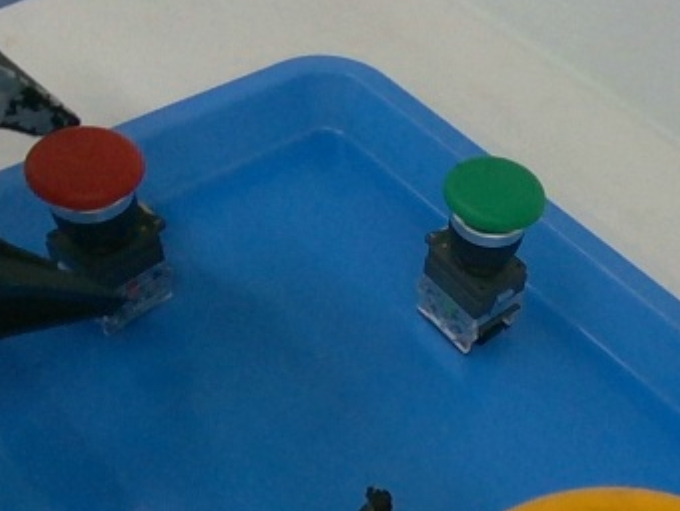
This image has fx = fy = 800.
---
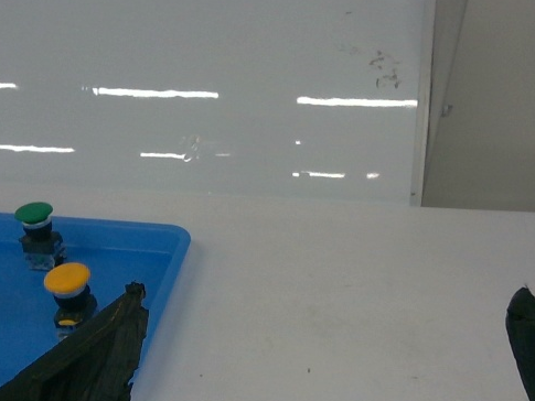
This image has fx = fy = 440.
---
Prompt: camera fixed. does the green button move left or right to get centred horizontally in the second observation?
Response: right

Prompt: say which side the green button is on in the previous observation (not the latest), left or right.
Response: right

